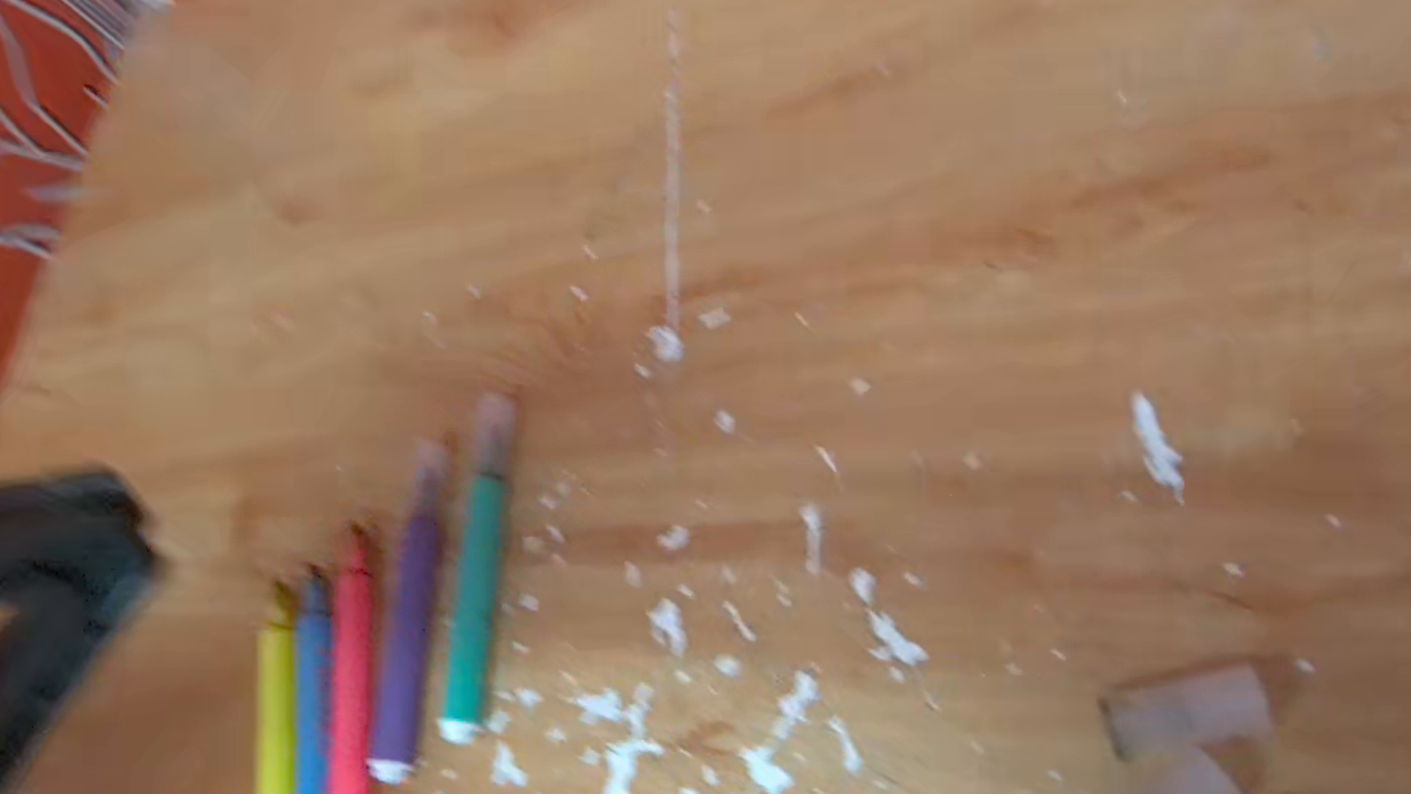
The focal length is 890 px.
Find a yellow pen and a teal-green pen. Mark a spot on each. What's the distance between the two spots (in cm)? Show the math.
Yellow pen: at (273, 725), depth ≈ 38.0 cm
Teal-green pen: at (494, 427), depth ≈ 37.8 cm
Offset in the image plane ≈ 15.2 cm
Depth offset = 38.0 - 37.8 = 0.2 cm
Distance = √(offset in the image plane² + depth offset²) = √(15.2² + 0.2²) = 15.2 cm
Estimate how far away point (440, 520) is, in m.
0.384
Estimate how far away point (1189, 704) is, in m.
0.226
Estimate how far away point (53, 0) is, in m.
0.733
